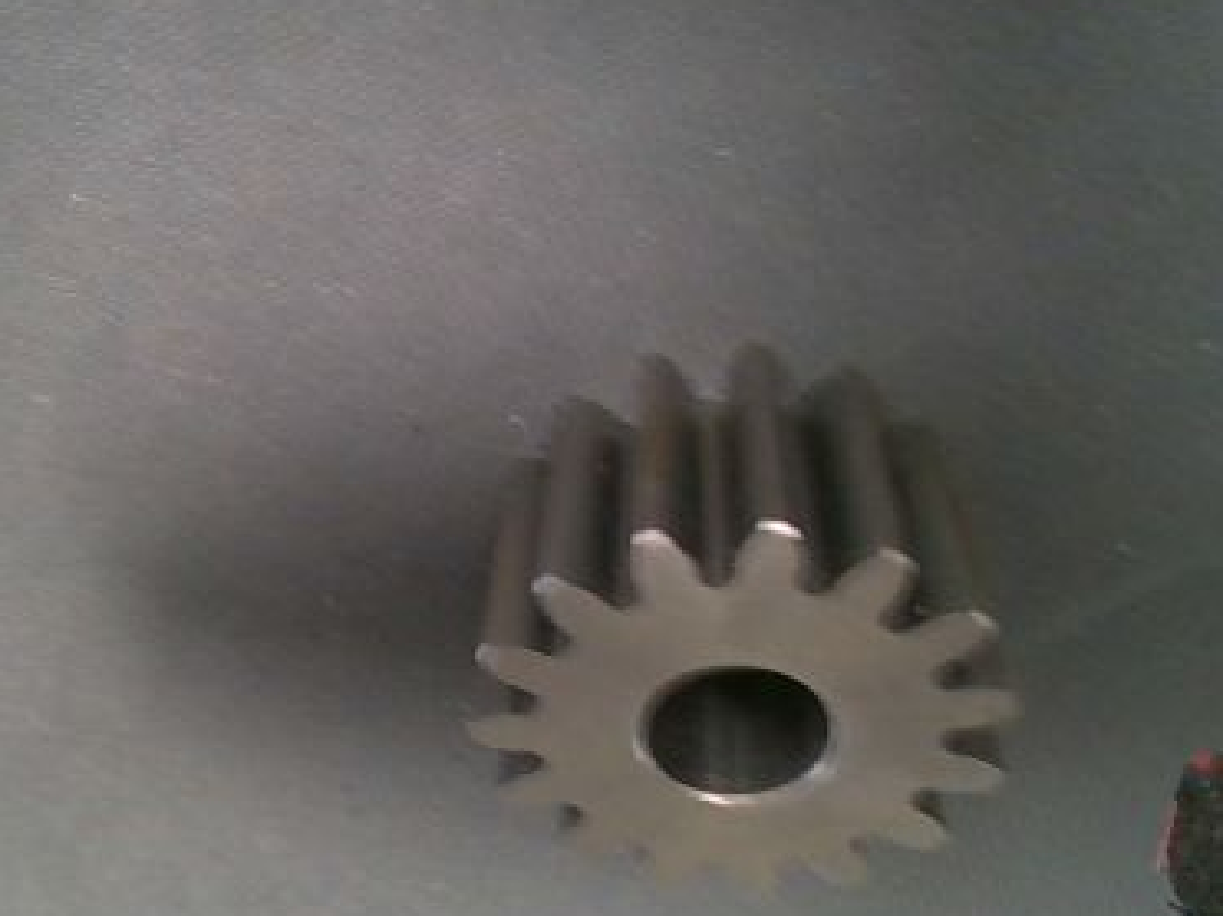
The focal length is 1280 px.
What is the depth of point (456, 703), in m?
0.136
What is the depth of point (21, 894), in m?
0.166
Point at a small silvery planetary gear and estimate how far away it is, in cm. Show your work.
Location: (733, 624)
Edges: (492, 573), (996, 657)
Span in pixels = √((996 - 492)² + (657 - 573)²) = 511 px
Actual span ≈ 3.9 cm
Distance = focal length · actual span / span in pixels = 1280 · 3.9 / 511 = 9.8 cm
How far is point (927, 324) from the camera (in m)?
0.104
